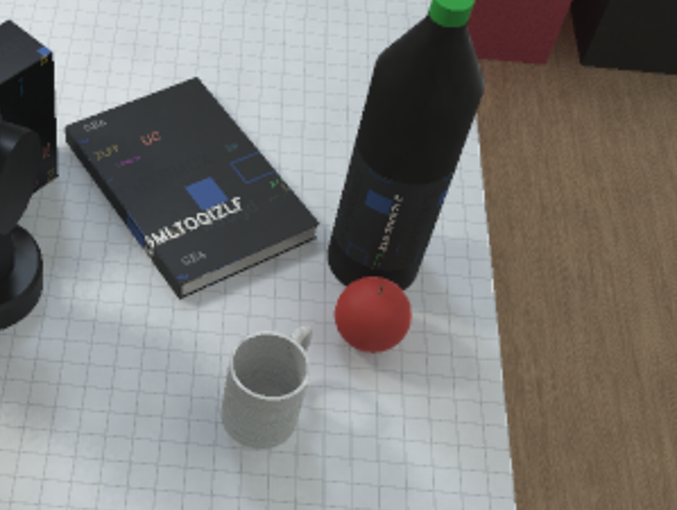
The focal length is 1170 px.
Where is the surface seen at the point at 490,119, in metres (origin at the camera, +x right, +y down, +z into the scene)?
(0.330, -0.297, 2.659)

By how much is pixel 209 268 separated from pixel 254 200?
0.313 feet

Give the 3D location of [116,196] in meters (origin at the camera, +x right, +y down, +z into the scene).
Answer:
(-0.210, -0.057, 1.098)

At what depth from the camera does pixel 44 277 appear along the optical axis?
3.445 ft

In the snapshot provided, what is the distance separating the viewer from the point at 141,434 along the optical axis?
0.97 metres

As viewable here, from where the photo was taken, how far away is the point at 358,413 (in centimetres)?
101.6

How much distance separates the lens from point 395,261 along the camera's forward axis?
3.481 ft

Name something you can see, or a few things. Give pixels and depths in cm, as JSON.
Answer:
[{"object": "book", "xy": [191, 187], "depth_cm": 111.9}, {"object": "bottle", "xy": [408, 146], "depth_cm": 94.8}, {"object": "mug", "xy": [266, 375], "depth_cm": 100.3}]

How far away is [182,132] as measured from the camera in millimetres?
1161

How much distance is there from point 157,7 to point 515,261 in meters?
1.27

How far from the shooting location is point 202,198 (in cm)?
111.2

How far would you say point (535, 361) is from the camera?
2.26 metres

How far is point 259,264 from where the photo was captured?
43.35 inches

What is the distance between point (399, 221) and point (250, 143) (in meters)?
0.22
